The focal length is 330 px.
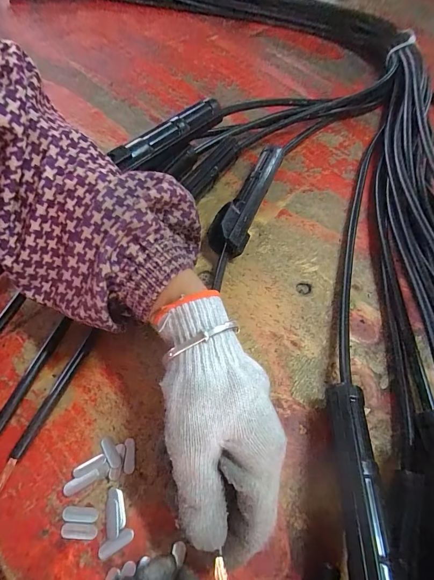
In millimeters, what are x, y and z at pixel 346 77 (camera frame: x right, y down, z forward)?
(213, -348, 539)

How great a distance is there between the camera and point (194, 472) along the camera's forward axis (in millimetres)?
178

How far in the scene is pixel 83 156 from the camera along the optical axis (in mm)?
218

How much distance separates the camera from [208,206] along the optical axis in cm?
37.0

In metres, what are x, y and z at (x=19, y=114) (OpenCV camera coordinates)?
(-0.115, -0.103, 0.192)

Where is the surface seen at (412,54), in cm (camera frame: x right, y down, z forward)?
(30.6, -36.7, 51.3)

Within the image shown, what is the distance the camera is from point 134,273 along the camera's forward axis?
0.21 m

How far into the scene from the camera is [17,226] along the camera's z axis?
8.84 inches

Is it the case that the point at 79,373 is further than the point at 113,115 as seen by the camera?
No

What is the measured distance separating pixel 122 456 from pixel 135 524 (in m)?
0.04

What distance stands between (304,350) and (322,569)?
0.482 feet

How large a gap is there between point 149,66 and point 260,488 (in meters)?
0.57

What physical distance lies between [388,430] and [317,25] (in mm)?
622

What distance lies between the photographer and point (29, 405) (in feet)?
0.82

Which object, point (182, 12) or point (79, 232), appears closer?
point (79, 232)

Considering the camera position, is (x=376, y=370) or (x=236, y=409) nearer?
(x=236, y=409)

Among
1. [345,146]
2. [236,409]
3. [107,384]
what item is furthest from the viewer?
[345,146]

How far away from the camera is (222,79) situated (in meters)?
0.49

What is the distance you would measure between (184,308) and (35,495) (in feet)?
0.54

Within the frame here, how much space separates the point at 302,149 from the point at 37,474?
43.4 centimetres

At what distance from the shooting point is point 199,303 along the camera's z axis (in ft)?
0.65

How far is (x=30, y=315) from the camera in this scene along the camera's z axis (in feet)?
0.94

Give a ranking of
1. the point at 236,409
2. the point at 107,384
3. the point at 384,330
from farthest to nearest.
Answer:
the point at 384,330 → the point at 107,384 → the point at 236,409
